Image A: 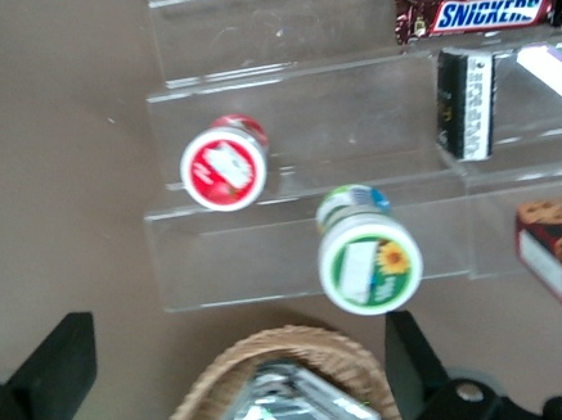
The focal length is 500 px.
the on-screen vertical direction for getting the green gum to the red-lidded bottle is up
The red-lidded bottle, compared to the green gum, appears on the left side in the image.
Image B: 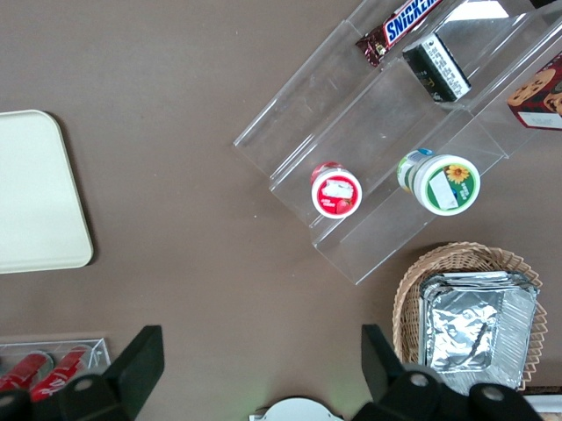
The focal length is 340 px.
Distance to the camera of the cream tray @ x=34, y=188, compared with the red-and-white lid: farther.
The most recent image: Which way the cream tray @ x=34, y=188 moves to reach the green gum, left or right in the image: right.
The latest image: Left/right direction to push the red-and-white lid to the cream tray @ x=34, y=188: left.
